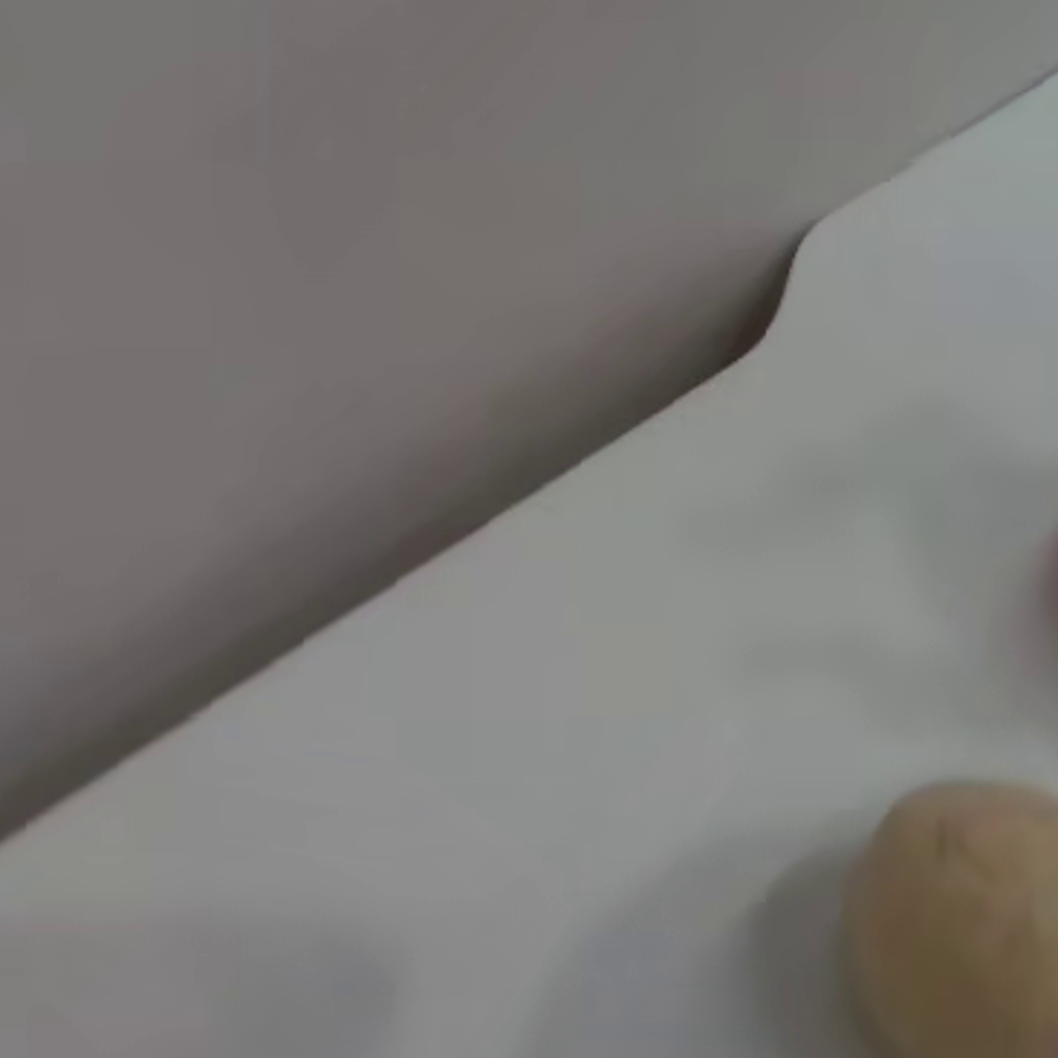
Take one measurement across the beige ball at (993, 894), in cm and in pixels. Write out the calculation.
Real size ≈ 5.9 cm
Edges: (898, 1054), (1051, 799)
Size in the image = √((1051 - 898)² + (1054 - 799)²) = 297 px
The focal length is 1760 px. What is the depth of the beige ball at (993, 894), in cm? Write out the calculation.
Depth = focal length · real size / size in the image = 1760 · 5.9 / 297 = 35.0 cm
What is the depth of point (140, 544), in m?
0.385
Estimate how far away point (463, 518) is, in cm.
47.8
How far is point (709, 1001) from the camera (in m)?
0.366
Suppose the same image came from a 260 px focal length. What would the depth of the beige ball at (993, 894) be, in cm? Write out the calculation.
Depth = focal length · real size / size in the image = 260 · 5.9 / 297 = 5.2 cm
